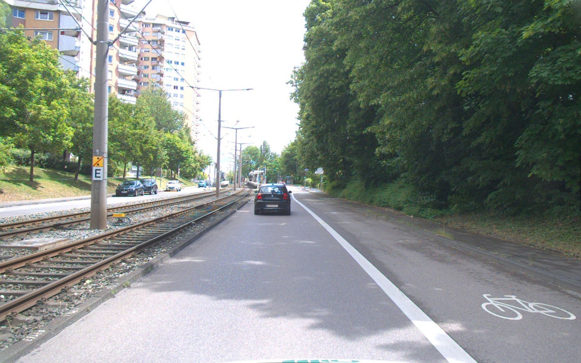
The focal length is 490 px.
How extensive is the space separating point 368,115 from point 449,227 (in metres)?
18.6

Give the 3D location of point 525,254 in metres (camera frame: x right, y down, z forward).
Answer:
(4.69, 1.47, 9.95)

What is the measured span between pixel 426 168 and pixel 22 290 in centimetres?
1703

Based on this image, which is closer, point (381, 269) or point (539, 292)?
point (539, 292)

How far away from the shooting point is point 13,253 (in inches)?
404

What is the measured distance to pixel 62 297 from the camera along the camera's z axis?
6.62 m

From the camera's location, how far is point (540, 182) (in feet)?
47.8

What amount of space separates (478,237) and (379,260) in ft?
14.9

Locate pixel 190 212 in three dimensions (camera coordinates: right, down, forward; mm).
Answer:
(-5279, 1629, 24546)

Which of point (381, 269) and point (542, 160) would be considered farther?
point (542, 160)

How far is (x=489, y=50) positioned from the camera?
1109 centimetres

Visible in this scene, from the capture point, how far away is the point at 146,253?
10.8 metres

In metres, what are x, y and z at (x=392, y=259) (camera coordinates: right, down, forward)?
(1.99, 1.56, 9.96)

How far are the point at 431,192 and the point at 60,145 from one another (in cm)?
2957

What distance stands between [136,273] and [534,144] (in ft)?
31.8

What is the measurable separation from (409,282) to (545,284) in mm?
2068

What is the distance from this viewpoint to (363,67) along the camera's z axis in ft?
54.0

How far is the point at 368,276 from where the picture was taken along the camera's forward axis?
7960 mm

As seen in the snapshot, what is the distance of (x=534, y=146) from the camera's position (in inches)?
475

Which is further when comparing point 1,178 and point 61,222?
point 1,178

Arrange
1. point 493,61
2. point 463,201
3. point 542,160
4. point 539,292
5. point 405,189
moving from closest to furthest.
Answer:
1. point 539,292
2. point 493,61
3. point 542,160
4. point 463,201
5. point 405,189

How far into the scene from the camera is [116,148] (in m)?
48.8

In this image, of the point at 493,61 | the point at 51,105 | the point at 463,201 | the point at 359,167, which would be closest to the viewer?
the point at 493,61
